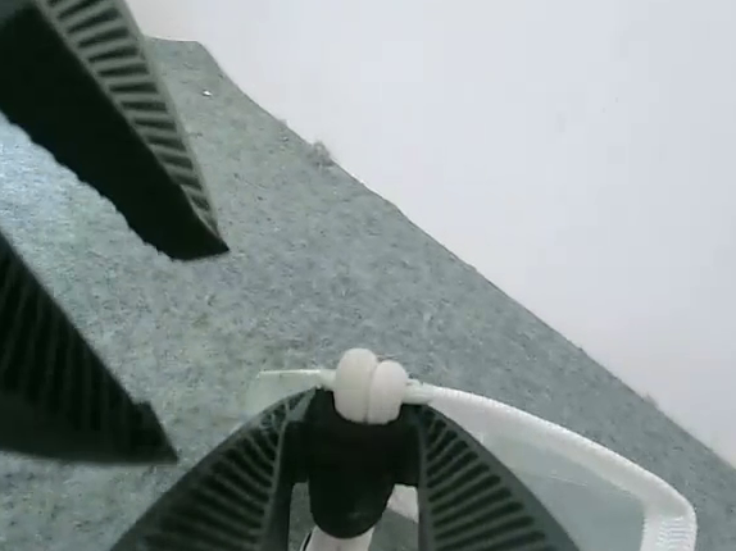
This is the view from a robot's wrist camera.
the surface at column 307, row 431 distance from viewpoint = 116 mm
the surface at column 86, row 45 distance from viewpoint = 112 mm
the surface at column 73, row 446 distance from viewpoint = 104 mm
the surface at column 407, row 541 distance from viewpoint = 336 mm
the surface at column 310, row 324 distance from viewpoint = 450 mm
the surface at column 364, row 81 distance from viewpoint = 620 mm
